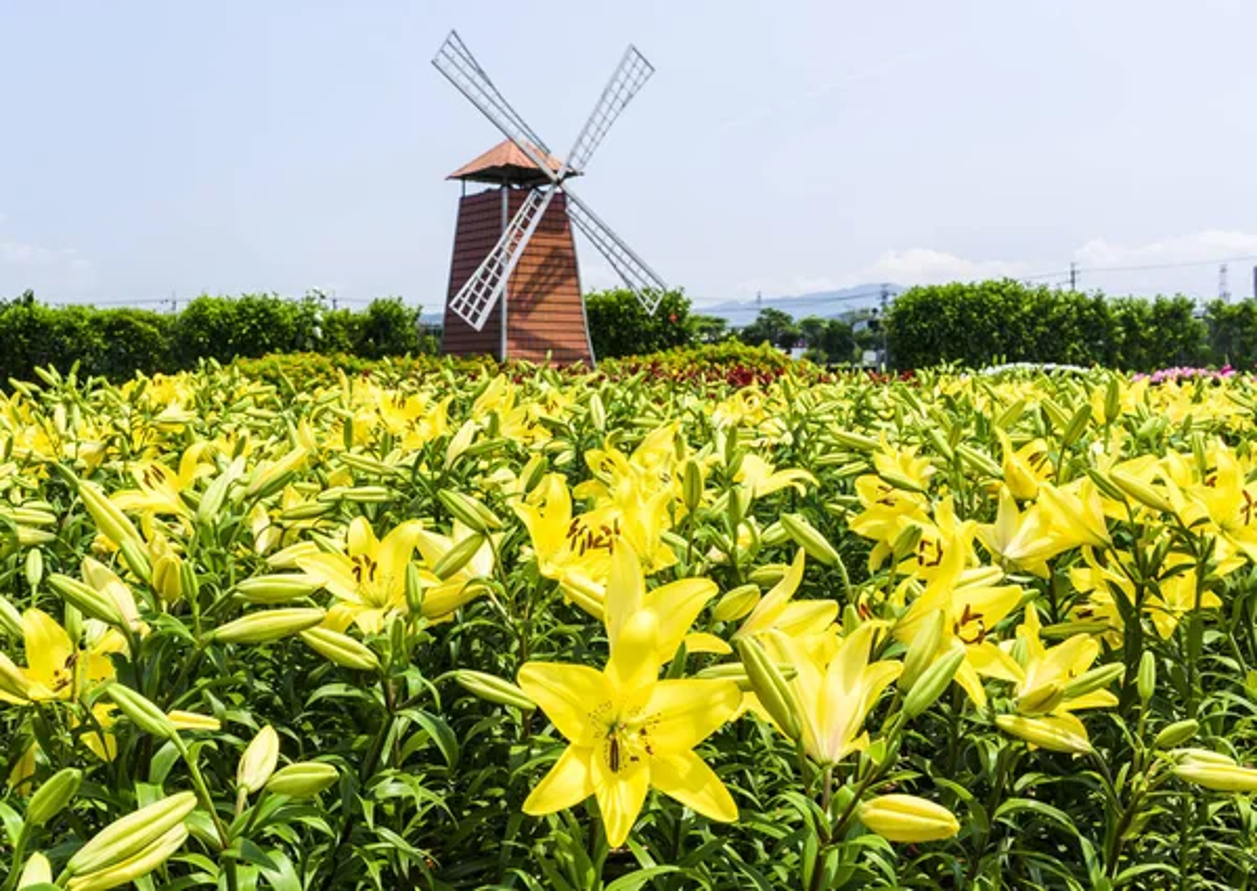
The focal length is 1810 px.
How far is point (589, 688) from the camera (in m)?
1.151
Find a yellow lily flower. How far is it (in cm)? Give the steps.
Pixel: (629, 732)
Opposite edges: (520, 671), (736, 806)
Size in pixels = √((736 - 520)² + (806 - 671)²) = 255 px
True size ≈ 16.1 cm
Depth = focal length · true size / size in pixels = 1810 · 16.1 / 255 = 114.3 cm
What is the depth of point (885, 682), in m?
1.155
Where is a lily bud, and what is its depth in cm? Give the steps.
Pixel: (130, 835)
Opposite edges: (65, 871), (195, 797)
Size in pixels = √((195 - 65)² + (871 - 797)²) = 150 px
True size ≈ 9.4 cm
Depth = focal length · true size / size in pixels = 1810 · 9.4 / 150 = 113.4 cm
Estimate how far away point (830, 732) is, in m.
1.153
